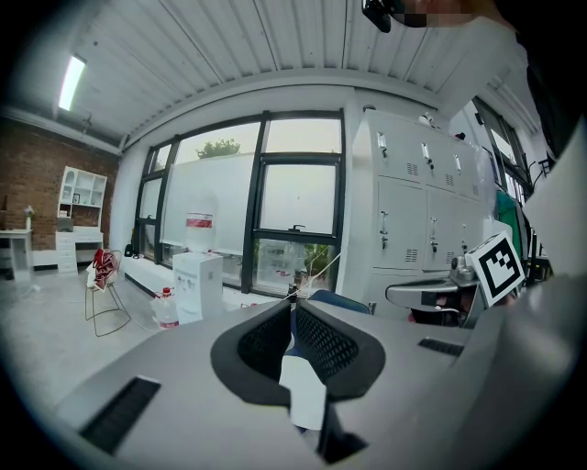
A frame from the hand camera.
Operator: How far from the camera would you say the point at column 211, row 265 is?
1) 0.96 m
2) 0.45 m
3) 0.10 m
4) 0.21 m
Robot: 1
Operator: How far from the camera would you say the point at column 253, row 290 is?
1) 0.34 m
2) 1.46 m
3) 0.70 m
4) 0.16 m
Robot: 2
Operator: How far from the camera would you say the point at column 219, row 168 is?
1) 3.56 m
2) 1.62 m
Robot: 2
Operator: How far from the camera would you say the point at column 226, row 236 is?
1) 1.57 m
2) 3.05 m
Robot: 1
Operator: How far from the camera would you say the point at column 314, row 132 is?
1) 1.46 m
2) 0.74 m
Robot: 1
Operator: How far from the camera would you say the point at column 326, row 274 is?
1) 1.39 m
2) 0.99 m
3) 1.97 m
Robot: 1
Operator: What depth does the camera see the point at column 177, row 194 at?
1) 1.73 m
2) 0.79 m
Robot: 1
